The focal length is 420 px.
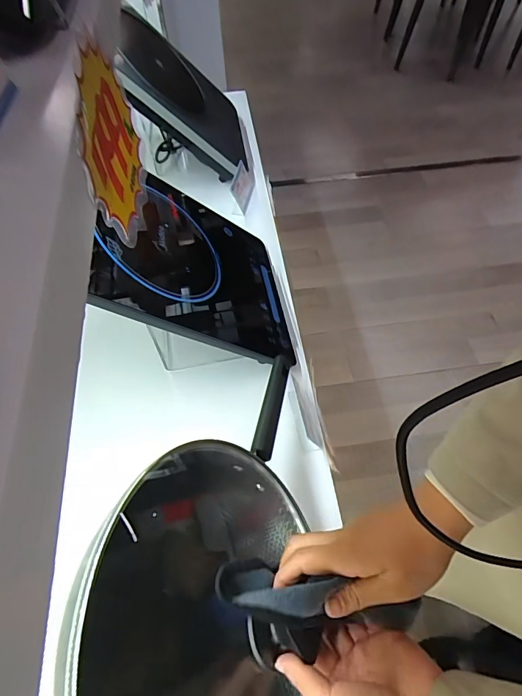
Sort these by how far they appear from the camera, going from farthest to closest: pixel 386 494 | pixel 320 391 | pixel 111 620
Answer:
pixel 320 391 > pixel 386 494 > pixel 111 620

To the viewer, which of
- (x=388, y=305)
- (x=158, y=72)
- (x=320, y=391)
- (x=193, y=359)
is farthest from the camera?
(x=388, y=305)

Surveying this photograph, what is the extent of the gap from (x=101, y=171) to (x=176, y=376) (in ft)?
1.361

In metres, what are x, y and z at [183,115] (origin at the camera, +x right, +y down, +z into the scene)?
(-0.150, -0.451, 0.813)

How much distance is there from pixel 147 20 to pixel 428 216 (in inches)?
45.09

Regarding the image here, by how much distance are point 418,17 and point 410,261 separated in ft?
4.576

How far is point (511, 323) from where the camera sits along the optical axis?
1.290m

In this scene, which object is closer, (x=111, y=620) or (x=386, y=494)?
(x=111, y=620)

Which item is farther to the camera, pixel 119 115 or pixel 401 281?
pixel 401 281

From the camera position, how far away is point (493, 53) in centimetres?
209.2

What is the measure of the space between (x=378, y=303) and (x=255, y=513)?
3.211 ft

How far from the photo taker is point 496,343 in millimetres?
1261

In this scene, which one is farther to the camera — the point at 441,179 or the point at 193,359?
the point at 441,179

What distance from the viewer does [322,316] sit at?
4.489 feet

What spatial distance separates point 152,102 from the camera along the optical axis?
76.4cm

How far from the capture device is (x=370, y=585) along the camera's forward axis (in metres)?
0.322

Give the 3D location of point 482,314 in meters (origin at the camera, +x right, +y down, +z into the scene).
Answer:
(0.702, -0.106, 1.330)

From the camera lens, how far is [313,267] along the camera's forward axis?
1.498 meters

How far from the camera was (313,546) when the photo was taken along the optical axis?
344mm

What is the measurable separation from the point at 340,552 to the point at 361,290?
1202mm

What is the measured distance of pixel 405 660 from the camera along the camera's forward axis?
0.309m

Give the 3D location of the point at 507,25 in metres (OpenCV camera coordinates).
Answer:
(1.211, -1.585, 2.062)

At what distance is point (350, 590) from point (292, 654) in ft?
0.217
